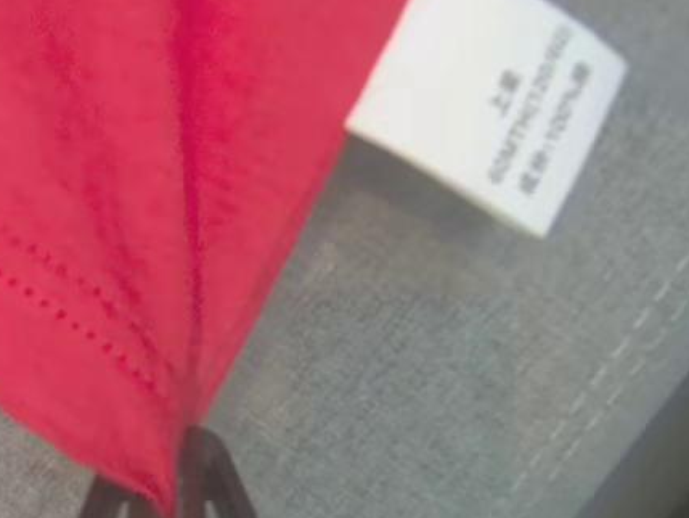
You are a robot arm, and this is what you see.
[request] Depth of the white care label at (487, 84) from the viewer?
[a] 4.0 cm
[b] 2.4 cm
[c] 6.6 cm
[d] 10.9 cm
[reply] [d] 10.9 cm
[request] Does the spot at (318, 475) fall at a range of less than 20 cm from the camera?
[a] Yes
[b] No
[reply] [a] Yes
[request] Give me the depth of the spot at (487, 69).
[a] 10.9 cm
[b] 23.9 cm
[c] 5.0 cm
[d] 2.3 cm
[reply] [a] 10.9 cm
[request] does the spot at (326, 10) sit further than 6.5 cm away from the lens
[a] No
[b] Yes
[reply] [b] Yes
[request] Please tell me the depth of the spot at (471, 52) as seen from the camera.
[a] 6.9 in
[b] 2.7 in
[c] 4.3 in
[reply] [c] 4.3 in
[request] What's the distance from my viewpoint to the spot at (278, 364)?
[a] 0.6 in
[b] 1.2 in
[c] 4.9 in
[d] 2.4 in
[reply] [c] 4.9 in
